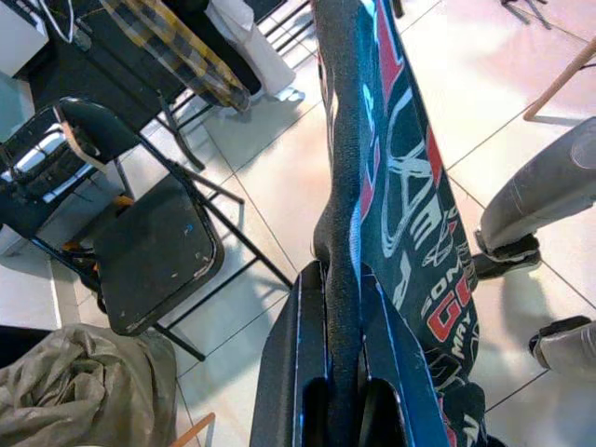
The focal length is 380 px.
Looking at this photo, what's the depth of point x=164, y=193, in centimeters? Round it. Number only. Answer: 104
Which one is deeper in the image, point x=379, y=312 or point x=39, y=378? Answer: point x=39, y=378
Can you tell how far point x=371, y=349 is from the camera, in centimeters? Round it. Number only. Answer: 7
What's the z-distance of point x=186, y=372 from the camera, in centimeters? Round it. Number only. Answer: 118
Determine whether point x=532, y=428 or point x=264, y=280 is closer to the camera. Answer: point x=532, y=428
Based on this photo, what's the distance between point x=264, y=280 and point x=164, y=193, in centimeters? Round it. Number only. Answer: 41
